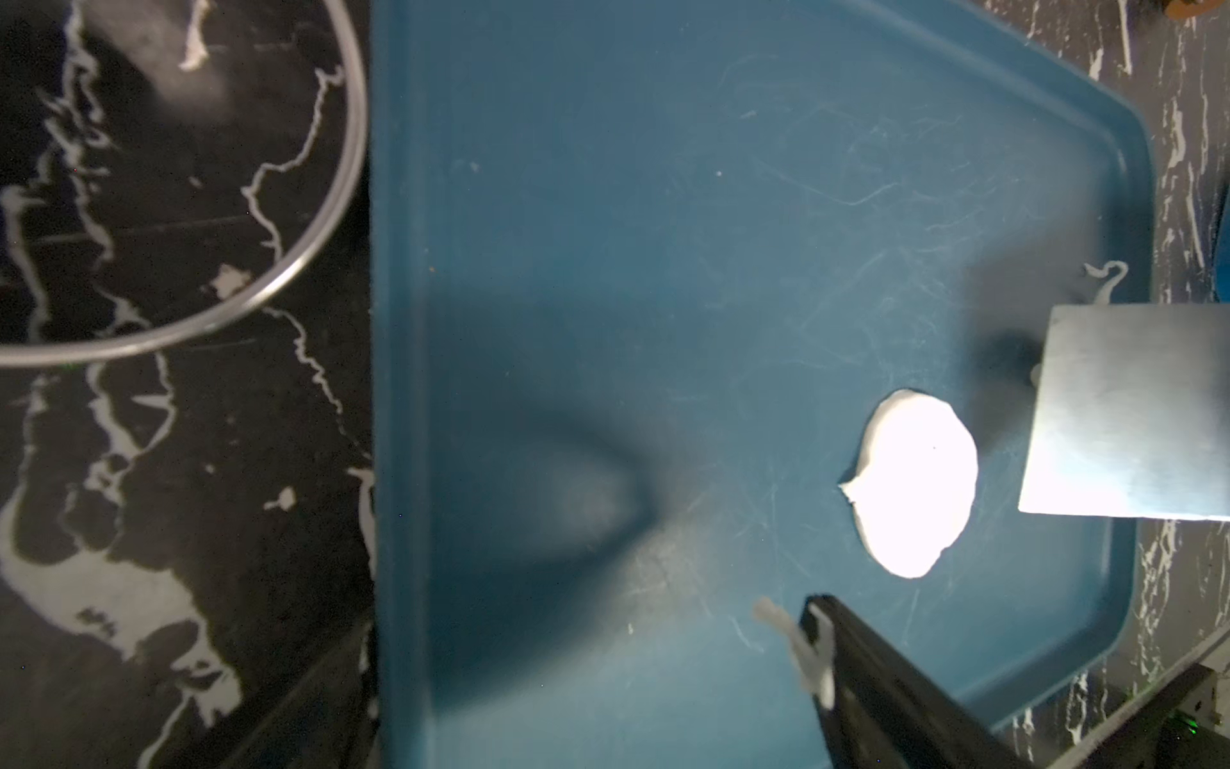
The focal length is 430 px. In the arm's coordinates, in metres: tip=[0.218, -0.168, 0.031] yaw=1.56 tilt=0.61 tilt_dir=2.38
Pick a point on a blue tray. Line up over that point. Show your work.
Blue tray: at (719, 217)
Spot straight below the gripper: (574, 584)
Gap right in the image ≈ 0.045 m
Gap up in the image ≈ 0.092 m
Image right, in the arm's axes = (cos(yaw), sin(yaw)) = (cos(1.56), sin(1.56)) = (0.011, 1.000)
Image up, in the arm's axes = (-sin(yaw), cos(yaw)) = (-1.000, 0.011)
Move = gap right × image right + gap up × image up = 0.045 × (0.011, 1.000) + 0.092 × (-1.000, 0.011) = (-0.092, 0.046) m
Goal = tip + move = (0.218, -0.168) + (-0.092, 0.046) = (0.126, -0.122) m
Length of the move = √((-0.092)² + 0.046²) = 0.103 m
Lined up before the move (within 0.02 m)? 0.103 ≥ 0.02, so no
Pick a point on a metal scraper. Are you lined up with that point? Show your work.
Metal scraper: at (1091, 466)
Spot straight below the gripper: (574, 584)
Gap right in the image ≈ 0.192 m
Gap up in the image ≈ 0.015 m
Image right, in the arm's axes = (cos(yaw), sin(yaw)) = (cos(1.56), sin(1.56)) = (0.011, 1.000)
Image up, in the arm's axes = (-sin(yaw), cos(yaw)) = (-1.000, 0.011)
Move = gap right × image right + gap up × image up = 0.192 × (0.011, 1.000) + 0.015 × (-1.000, 0.011) = (-0.013, 0.192) m
Goal = tip + move = (0.218, -0.168) + (-0.013, 0.192) = (0.205, 0.024) m
Length of the move = √((-0.013)² + 0.192²) = 0.192 m
Lined up (within 0.02 m)? 0.192 ≥ 0.02, so no
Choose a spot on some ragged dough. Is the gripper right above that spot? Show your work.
Ragged dough: at (911, 487)
Spot straight below the gripper: (574, 584)
Gap right in the image ≈ 0.129 m
Gap up in the image ≈ 0.009 m
Image right, in the arm's axes = (cos(yaw), sin(yaw)) = (cos(1.56), sin(1.56)) = (0.011, 1.000)
Image up, in the arm's axes = (-sin(yaw), cos(yaw)) = (-1.000, 0.011)
Move = gap right × image right + gap up × image up = 0.129 × (0.011, 1.000) + 0.009 × (-1.000, 0.011) = (-0.008, 0.129) m
Goal = tip + move = (0.218, -0.168) + (-0.008, 0.129) = (0.210, -0.039) m
Length of the move = √((-0.008)² + 0.129²) = 0.129 m
Lined up (within 0.02 m)? 0.129 ≥ 0.02, so no
